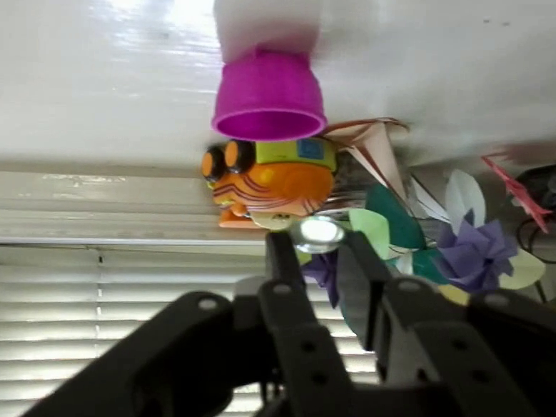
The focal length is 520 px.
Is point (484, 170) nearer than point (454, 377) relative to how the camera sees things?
No

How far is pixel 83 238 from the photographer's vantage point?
0.508 m

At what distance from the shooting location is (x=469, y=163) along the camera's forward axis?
51.6cm

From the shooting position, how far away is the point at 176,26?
0.753 ft

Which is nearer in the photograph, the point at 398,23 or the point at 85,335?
the point at 398,23

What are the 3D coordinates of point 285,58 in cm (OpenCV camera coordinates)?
(0.4, -7.4, 25.8)

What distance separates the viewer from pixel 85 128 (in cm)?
37.6

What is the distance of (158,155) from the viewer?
460mm

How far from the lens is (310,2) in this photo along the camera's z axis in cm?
21.3

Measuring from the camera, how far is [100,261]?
555 mm

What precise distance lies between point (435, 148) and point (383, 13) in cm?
25.4

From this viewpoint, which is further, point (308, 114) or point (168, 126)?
point (168, 126)

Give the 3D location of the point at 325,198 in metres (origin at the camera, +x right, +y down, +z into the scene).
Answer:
(0.038, -0.009, 0.429)

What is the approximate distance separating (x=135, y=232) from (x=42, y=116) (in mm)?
195

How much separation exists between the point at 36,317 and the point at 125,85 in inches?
13.43

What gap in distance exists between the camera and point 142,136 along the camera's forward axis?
0.402 meters

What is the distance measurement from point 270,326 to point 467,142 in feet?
1.245

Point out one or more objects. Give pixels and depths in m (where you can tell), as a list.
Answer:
- small clear glass gem (320,230)
- orange striped toy (278,186): 0.396 m
- magenta cup (270,94): 0.246 m
